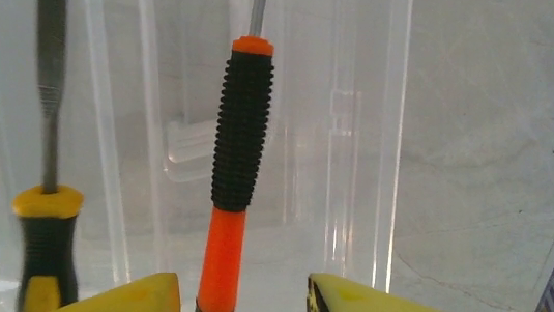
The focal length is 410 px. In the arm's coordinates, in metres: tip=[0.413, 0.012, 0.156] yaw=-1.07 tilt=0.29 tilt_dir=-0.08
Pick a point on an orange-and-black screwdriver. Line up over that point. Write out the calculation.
Orange-and-black screwdriver: pixel (239, 150)
Where the gripper would land: (229, 248)
Offset right in the image ≈ 0.003 m
Offset up in the image ≈ 0.028 m
Image right, in the arm's axes = (cos(yaw), sin(yaw)) = (cos(-1.07), sin(-1.07)) = (0.480, -0.877)
Image up, in the arm's axes = (-sin(yaw), cos(yaw)) = (0.877, 0.480)
Move = offset right × image right + offset up × image up = 0.003 × (0.480, -0.877) + 0.028 × (0.877, 0.480) = (0.026, 0.011) m
Target = tip + move = (0.413, 0.012) + (0.026, 0.011) = (0.439, 0.023) m
Length of the move = √(0.026² + 0.011²) = 0.028 m
Lined up already (within 0.02 m)? 0.028 ≥ 0.02, so no
